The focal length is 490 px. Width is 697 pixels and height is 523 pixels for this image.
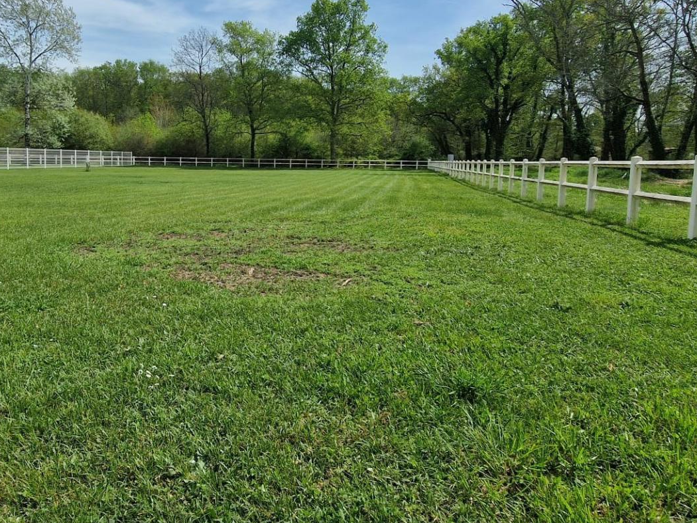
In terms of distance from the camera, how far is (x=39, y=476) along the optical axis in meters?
1.75

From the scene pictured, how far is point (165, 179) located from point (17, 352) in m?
20.6

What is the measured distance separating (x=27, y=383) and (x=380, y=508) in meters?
1.85

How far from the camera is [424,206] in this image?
11356 mm

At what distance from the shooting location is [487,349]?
3.23 meters

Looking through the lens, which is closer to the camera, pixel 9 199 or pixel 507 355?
pixel 507 355

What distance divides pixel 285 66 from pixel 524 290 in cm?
4245

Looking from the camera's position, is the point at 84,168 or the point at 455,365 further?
the point at 84,168

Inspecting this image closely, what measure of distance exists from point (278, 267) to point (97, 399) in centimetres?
297

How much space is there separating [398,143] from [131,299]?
2024 inches

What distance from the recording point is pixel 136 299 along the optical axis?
150 inches

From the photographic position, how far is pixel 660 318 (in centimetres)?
393

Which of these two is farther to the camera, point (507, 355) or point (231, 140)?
point (231, 140)

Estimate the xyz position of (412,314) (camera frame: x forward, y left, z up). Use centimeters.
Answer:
(381, -41, -35)

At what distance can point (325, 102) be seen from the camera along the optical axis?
42564 mm

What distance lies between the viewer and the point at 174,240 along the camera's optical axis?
638 cm

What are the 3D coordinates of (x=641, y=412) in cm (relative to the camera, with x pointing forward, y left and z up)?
(262, -125, -63)

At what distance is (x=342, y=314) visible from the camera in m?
3.74

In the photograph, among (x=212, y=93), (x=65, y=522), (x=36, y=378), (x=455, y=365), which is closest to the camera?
(x=65, y=522)

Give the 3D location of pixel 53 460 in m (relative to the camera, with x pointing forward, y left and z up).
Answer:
(1.85, 1.18, -0.78)

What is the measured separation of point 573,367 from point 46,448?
2.67 meters

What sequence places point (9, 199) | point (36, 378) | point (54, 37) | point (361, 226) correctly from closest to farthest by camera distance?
point (36, 378) < point (361, 226) < point (9, 199) < point (54, 37)

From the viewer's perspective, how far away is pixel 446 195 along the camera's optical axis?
14.7 metres
